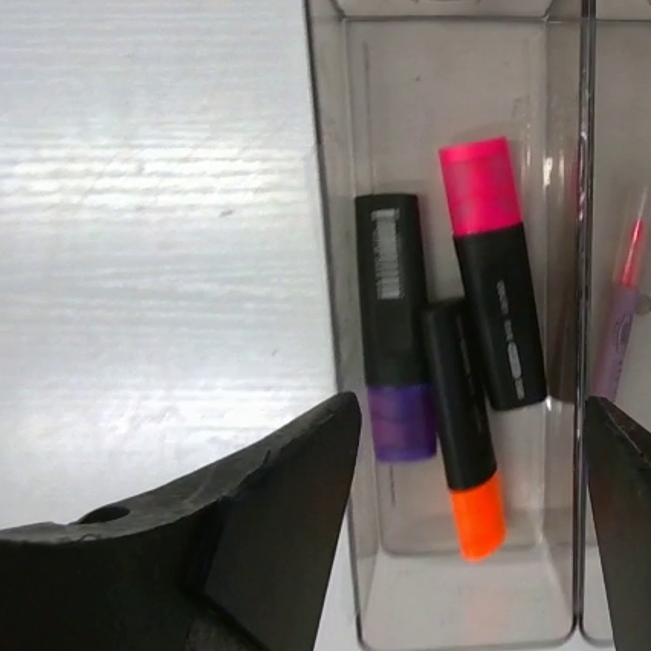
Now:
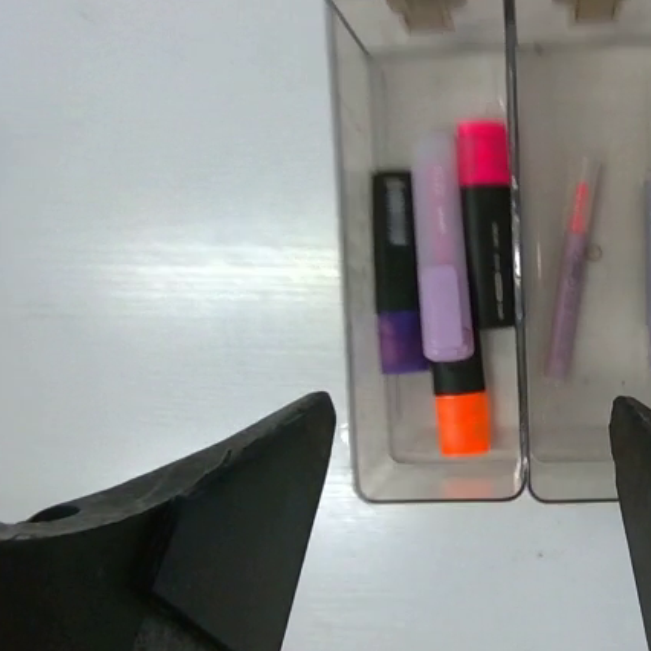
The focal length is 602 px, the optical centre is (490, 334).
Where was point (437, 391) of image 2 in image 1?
[452, 486]
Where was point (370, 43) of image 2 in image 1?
[348, 1]
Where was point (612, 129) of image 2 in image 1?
out of view
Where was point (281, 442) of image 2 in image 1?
on the gripper
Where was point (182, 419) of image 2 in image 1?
hidden
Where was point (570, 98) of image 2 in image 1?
[626, 100]
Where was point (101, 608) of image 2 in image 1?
on the gripper
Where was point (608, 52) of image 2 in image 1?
out of view
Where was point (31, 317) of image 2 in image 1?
out of view
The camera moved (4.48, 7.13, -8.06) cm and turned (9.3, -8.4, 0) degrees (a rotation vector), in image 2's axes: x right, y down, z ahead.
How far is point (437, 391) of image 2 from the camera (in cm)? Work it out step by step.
Match in image 1: (452, 486)
Lens distortion: small
Without the rotation = (452, 486) rotated by (-9.3, 8.4, 0) degrees = (541, 596)
Parallax in y = 596 - 391 = 205 px
Pixels from centre = 596 - 334 = 262 px
Depth = (focal length · move down - pixels from centre · move ahead) / parallax = (602 · 7.13 - 262 · (-8.06)) / 205 = (4292.26 - (-2111.72)) / 205 = 6403.98 / 205 = 31.2 cm
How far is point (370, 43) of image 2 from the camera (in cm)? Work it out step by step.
Match in image 1: (348, 1)
Lens distortion: small
Without the rotation = (348, 1) rotated by (-9.3, 8.4, 0) degrees = (445, 125)
Parallax in y = 125 - 43 = 82 px
Pixels from centre = 125 - 334 = -209 px
Depth = (focal length · move down - pixels from centre · move ahead) / parallax = (602 · 7.13 - (-209) · (-8.06)) / 82 = (4292.26 - 1684.54) / 82 = 2607.72 / 82 = 31.8 cm
